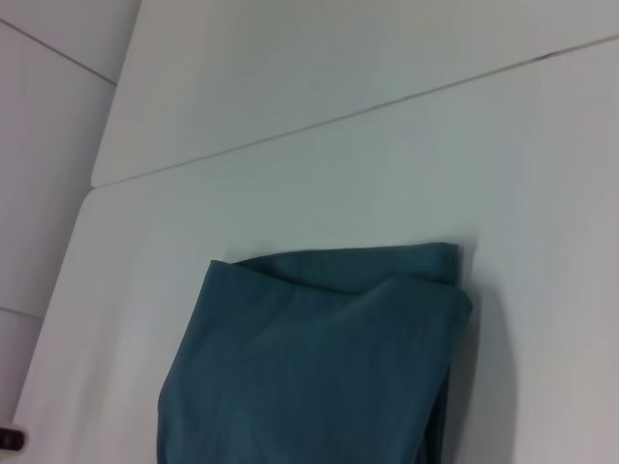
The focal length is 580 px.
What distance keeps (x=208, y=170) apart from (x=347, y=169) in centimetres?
22.7

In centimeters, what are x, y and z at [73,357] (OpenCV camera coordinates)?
(-31.0, 15.8, 76.1)

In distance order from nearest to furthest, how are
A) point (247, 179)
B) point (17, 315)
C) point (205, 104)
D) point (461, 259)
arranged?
point (461, 259) → point (247, 179) → point (205, 104) → point (17, 315)

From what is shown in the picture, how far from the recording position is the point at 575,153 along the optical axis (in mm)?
366

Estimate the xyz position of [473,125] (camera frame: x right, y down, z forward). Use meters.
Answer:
(0.115, -0.080, 0.429)

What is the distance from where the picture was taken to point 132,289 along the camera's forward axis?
2.332ft

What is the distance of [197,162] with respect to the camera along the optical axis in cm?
70.2

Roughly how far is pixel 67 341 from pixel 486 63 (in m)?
0.637

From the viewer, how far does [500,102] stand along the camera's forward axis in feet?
1.375

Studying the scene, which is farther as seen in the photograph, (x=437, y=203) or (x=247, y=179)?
(x=247, y=179)

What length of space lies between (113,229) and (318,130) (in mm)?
385

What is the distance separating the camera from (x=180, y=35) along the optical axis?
85.7 cm

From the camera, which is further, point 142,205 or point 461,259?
point 142,205

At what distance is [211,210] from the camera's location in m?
0.644

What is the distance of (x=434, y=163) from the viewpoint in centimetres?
44.3

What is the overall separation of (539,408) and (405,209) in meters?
0.174

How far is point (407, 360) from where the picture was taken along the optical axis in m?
0.385

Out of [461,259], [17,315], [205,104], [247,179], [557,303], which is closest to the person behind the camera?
[557,303]

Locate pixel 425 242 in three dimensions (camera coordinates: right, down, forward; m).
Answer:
(0.080, 0.005, 0.425)

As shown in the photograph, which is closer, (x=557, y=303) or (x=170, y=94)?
(x=557, y=303)

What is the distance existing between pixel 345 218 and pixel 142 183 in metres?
0.397

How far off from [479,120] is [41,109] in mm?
742

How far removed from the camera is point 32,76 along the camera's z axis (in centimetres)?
91.1
